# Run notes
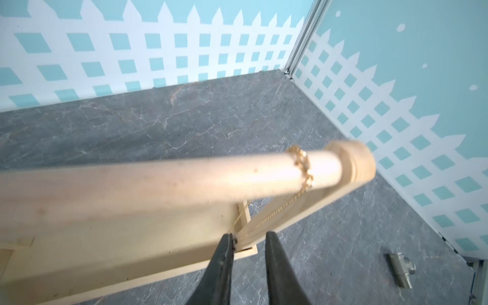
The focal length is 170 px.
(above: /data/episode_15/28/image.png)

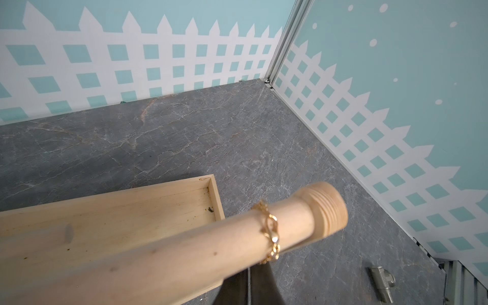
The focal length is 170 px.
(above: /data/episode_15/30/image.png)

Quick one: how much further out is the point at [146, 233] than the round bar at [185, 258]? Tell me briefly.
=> Approximately 19.9cm.
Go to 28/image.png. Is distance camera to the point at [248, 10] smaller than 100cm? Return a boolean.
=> true
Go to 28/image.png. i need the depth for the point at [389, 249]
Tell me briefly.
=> Depth: 34.7cm.
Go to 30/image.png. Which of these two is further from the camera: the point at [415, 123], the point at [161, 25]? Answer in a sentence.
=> The farther one is the point at [415, 123].
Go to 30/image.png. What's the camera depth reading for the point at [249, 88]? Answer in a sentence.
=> The depth is 57.2cm.
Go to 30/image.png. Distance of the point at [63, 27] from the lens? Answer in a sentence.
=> That's 26.7cm.
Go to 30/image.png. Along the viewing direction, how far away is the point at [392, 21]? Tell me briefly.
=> Around 38.7cm.
